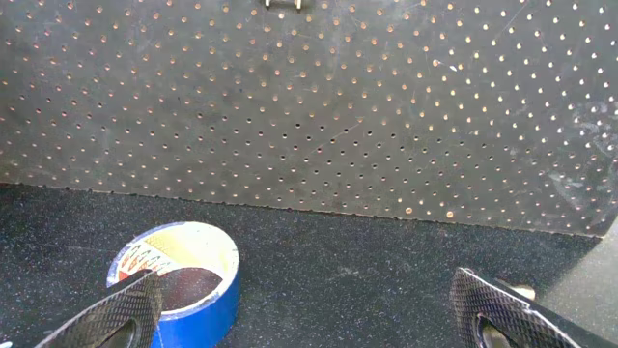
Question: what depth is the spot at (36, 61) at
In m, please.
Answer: In this image, the depth of the spot at (36, 61) is roughly 0.312 m.

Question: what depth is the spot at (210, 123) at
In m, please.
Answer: In this image, the depth of the spot at (210, 123) is roughly 0.336 m.

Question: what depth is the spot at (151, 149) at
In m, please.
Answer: In this image, the depth of the spot at (151, 149) is roughly 0.351 m.

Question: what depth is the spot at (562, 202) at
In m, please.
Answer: In this image, the depth of the spot at (562, 202) is roughly 0.376 m.

